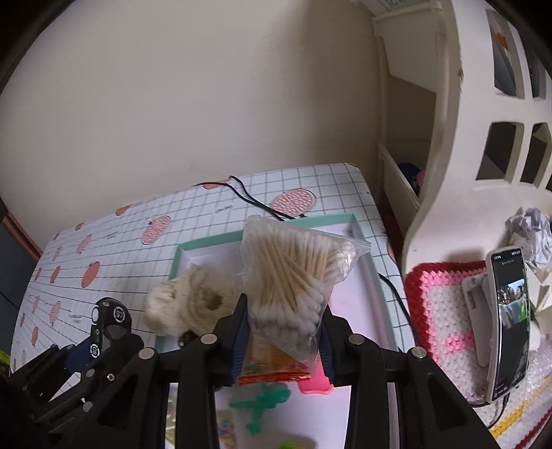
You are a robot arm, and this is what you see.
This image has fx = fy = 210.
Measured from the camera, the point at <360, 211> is 28.0 centimeters away.
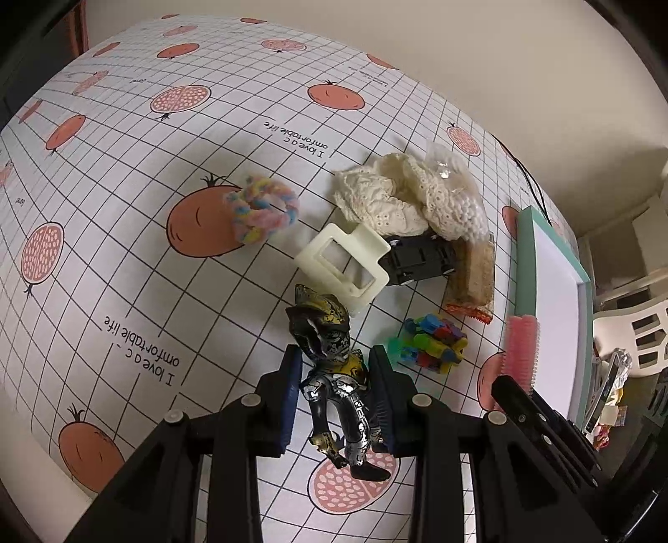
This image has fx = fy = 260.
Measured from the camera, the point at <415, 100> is 29.7 centimeters away.
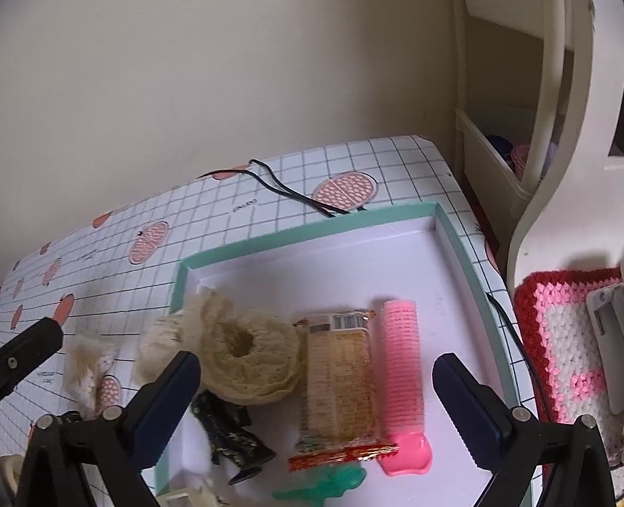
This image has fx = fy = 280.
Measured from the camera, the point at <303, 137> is 41.5 centimeters away.
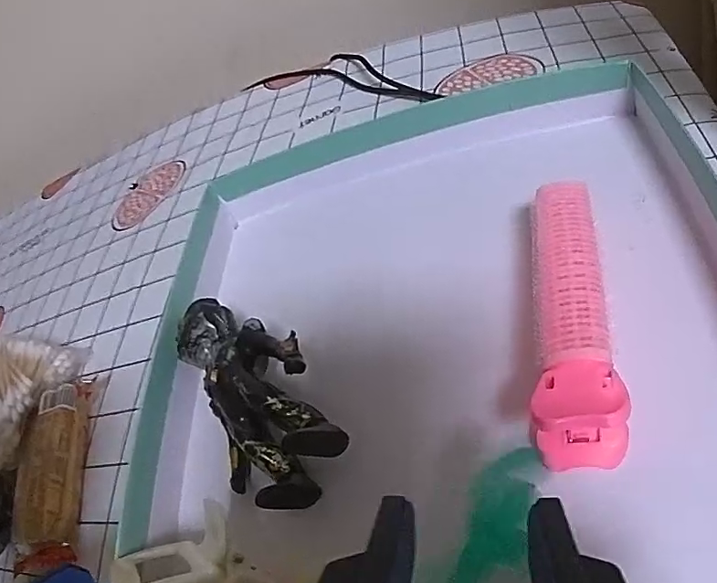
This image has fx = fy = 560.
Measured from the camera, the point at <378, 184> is 28.2 centimeters away.
